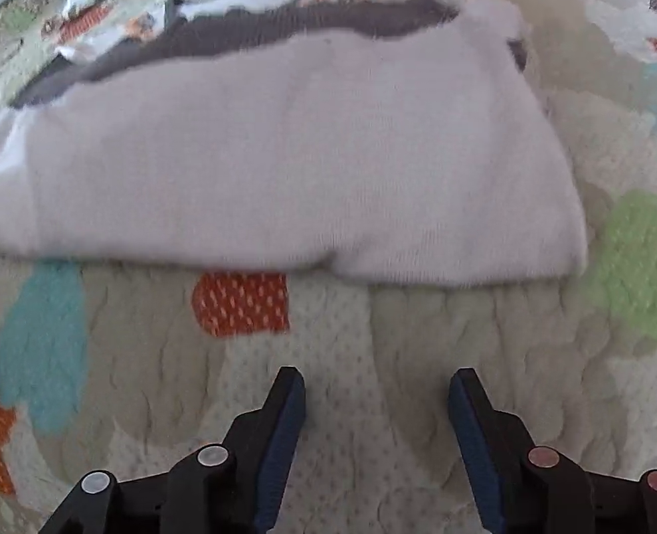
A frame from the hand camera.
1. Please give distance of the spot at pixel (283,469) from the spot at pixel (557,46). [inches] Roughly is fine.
About 12 in.
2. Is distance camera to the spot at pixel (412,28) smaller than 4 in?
no
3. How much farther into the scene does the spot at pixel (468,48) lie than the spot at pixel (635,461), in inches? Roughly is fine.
The spot at pixel (468,48) is farther by 3 in.
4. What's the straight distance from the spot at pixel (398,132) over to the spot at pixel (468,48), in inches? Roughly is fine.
Just about 3 in.
